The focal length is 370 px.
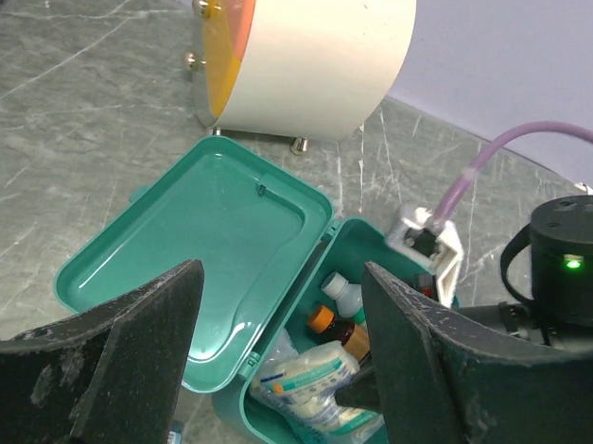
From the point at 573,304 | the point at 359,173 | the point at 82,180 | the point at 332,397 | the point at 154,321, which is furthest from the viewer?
the point at 359,173

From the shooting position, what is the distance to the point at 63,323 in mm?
86

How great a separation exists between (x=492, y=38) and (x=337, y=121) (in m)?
0.345

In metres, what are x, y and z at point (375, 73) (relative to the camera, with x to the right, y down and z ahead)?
(0.080, -0.149, 0.371)

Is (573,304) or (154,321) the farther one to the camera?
(573,304)

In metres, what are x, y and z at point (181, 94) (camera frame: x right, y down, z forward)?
(-0.155, -0.171, 0.495)

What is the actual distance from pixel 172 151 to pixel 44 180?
139mm

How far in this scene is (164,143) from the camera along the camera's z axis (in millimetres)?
456

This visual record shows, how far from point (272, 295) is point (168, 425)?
0.200m

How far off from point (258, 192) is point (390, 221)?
0.250m

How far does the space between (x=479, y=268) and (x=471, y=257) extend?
22 millimetres

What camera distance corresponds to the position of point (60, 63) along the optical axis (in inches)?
17.45

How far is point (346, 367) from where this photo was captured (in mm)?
306

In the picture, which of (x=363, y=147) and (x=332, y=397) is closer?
(x=332, y=397)

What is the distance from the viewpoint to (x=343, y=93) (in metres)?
0.383

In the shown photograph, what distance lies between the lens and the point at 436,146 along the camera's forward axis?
0.676 metres

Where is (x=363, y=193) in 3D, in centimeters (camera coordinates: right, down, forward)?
(10.1, -4.3, 55.7)

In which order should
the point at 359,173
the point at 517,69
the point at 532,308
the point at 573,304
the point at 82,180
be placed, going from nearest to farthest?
the point at 573,304, the point at 532,308, the point at 82,180, the point at 359,173, the point at 517,69

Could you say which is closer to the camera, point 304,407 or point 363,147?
point 304,407

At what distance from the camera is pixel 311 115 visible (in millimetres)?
409

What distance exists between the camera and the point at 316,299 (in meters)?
0.448

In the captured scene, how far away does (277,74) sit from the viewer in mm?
343
